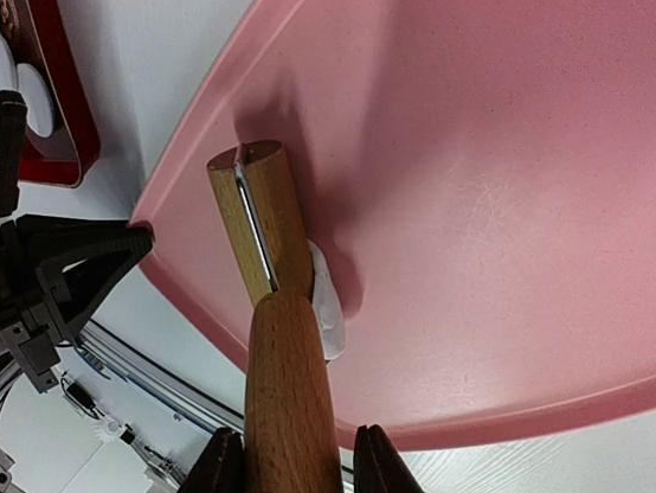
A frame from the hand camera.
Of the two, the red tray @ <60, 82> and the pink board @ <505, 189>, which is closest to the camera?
The pink board
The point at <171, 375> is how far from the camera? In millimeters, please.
392 millimeters
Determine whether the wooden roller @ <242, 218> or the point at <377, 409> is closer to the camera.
The wooden roller @ <242, 218>
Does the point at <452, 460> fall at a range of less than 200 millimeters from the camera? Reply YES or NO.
NO
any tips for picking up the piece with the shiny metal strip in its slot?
grip its sides, avoid the metal
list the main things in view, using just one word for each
trays, handles, gripper, cables
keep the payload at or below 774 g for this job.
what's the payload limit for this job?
774 g
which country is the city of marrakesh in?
marrakesh is in morocco.
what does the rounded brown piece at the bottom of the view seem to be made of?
wood, by the look of it
